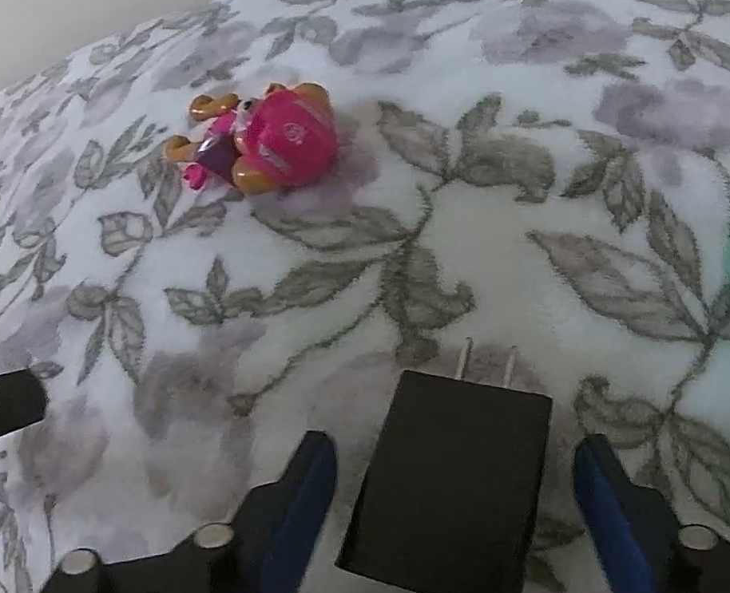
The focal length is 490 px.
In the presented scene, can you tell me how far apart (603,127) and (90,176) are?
0.276 metres

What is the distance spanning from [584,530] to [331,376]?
8.8 cm

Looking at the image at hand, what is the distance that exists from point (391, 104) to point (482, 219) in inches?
3.01

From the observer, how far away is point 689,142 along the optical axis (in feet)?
0.501

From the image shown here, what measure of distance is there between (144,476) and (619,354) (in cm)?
16.4

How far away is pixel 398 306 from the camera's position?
0.157 metres

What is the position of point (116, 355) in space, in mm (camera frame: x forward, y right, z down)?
(185, -105, 23)

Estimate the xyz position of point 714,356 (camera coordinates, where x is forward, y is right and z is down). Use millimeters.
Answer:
(118, 103, 18)

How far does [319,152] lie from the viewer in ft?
0.584

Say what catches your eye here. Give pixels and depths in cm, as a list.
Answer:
- black plug adapter [454,486]: 10.1 cm

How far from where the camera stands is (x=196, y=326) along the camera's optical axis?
17.9 centimetres

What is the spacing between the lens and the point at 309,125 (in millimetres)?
171

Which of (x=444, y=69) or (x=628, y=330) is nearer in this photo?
(x=628, y=330)

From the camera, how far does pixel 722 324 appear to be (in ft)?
0.398

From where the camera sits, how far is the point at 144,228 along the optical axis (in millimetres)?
216

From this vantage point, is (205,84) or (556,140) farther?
(205,84)

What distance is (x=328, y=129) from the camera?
0.178 metres

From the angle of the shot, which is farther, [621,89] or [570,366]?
[621,89]
